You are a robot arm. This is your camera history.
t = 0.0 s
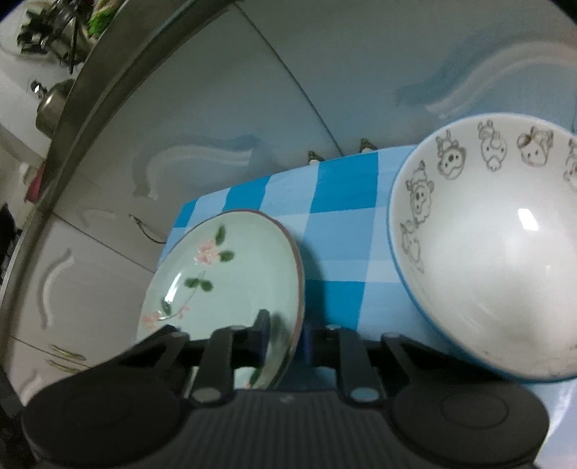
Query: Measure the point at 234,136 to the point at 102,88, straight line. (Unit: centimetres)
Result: It comes to 13.3 cm.
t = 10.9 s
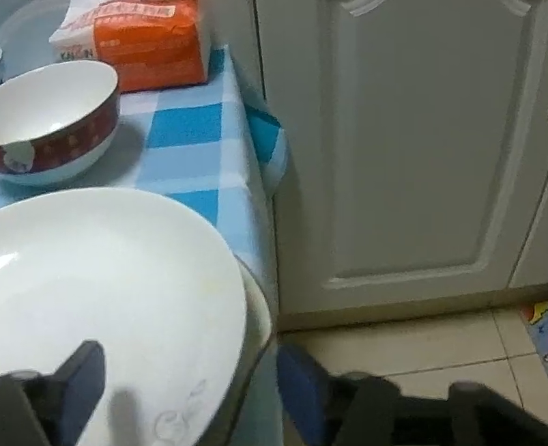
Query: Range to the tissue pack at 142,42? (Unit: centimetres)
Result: That's 35.4 cm.
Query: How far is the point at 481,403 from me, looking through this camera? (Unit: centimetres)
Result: 8.2 cm from the camera.
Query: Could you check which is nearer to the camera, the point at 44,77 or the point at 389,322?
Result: It looks like the point at 44,77 is nearer.
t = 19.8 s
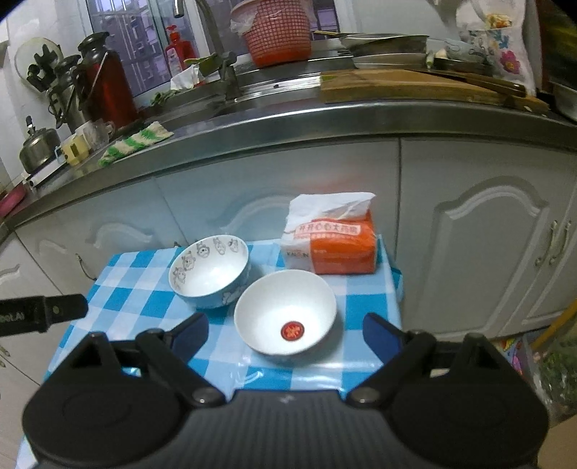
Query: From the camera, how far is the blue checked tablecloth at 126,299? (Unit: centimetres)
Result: Looks like 39.4 cm.
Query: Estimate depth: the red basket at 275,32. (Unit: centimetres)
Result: Depth: 52.6 cm.
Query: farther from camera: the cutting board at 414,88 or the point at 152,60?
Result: The point at 152,60 is further away.
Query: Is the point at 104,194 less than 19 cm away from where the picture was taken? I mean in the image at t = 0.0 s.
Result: no
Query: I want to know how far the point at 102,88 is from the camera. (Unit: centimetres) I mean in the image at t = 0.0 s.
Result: Maybe 15.4 cm.
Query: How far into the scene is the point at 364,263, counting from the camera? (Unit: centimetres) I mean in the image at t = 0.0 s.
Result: I'd say 15.5 cm.
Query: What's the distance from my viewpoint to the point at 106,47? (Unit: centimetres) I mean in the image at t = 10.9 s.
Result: Approximately 35.4 cm.
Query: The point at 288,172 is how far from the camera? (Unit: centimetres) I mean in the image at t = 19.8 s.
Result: The depth is 35.5 cm.
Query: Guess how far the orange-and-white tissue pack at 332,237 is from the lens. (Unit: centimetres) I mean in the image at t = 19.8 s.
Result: I'd say 31.6 cm.
